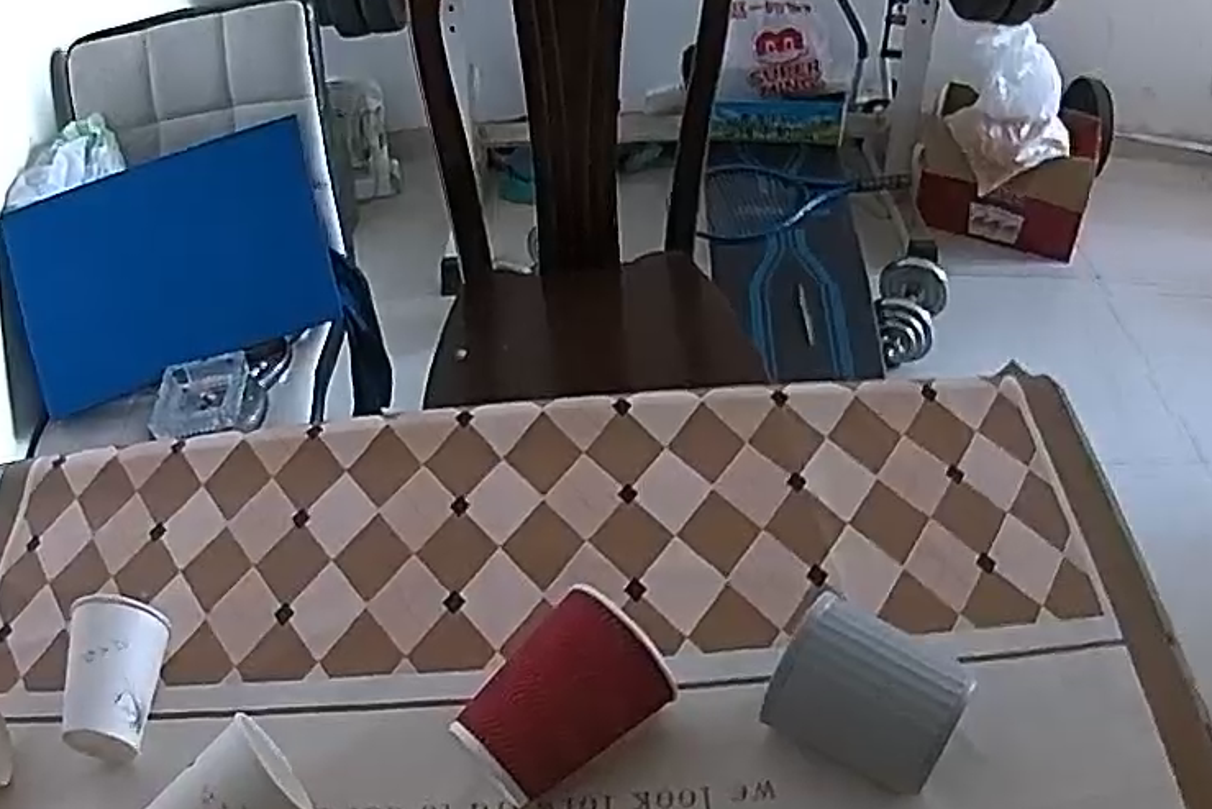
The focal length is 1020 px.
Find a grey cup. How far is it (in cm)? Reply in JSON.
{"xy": [860, 691], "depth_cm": 54.8}
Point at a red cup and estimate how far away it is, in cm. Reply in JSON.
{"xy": [578, 685], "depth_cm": 54.5}
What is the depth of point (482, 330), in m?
1.36
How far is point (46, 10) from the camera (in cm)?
103.2
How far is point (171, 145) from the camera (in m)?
1.22
